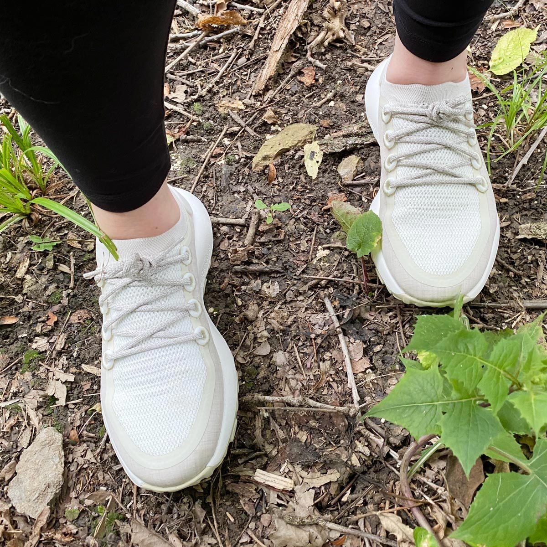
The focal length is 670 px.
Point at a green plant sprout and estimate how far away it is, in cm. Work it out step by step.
Location: (358, 231)
Edges: (345, 202), (367, 291)
Apparent size = √((367 - 345)² + (291 - 202)²) = 92 px
Actual size ≈ 8.2 cm
Depth = focal length · actual size / apparent size = 670 · 8.2 / 92 = 59.7 cm
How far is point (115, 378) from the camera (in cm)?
56.3
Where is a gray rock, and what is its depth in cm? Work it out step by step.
Location: (38, 473)
Edges: (24, 512), (54, 429)
Apparent size = √((54 - 24)² + (512 - 429)²) = 88 px
Actual size ≈ 7.4 cm
Depth = focal length · actual size / apparent size = 670 · 7.4 / 88 = 56.3 cm
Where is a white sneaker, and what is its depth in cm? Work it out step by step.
Location: (164, 356)
Edges: (170, 489), (172, 189)
Apparent size = √((172 - 170)² + (489 - 189)²) = 300 px
Actual size ≈ 25.0 cm
Depth = focal length · actual size / apparent size = 670 · 25.0 / 300 = 55.8 cm
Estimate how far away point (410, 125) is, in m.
0.62
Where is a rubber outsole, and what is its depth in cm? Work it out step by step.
Location: (234, 420)
Edges: (197, 483), (203, 205)
Apparent size = √((203 - 197)² + (483 - 205)²) = 278 px
Actual size ≈ 22.1 cm
Depth = focal length · actual size / apparent size = 670 · 22.1 / 278 = 53.3 cm
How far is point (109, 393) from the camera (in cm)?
56.0
